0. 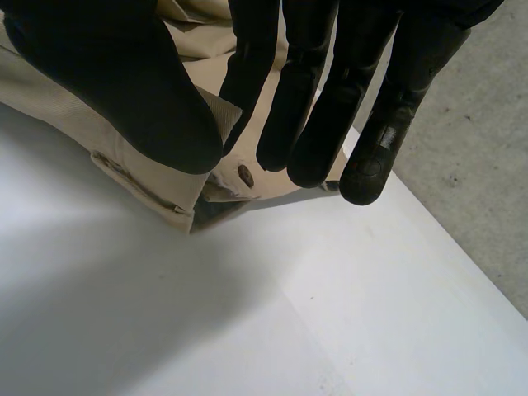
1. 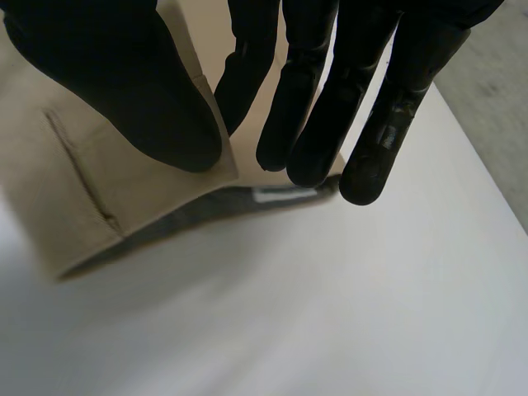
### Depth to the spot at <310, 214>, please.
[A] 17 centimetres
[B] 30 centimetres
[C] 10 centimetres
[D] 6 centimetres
B

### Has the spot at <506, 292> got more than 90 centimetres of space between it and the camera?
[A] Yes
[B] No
B

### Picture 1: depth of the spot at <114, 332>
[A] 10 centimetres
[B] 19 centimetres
B

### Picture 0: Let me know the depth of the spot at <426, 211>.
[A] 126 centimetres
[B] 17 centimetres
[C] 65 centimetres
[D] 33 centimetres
C

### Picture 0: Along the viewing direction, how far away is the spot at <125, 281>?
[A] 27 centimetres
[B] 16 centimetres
B

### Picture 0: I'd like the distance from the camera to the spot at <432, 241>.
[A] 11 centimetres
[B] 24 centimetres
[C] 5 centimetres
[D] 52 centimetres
D

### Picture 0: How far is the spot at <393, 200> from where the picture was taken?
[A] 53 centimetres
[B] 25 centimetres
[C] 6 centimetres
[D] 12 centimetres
A

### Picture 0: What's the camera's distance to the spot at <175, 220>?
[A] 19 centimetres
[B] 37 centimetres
A

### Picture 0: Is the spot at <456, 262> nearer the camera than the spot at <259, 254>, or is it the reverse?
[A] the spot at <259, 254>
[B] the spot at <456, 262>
A

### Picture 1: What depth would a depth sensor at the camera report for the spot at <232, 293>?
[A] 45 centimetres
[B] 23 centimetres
B

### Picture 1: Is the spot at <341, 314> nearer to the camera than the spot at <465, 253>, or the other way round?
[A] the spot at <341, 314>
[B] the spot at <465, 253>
A

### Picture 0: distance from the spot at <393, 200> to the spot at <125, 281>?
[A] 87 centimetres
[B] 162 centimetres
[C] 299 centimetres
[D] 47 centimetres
D

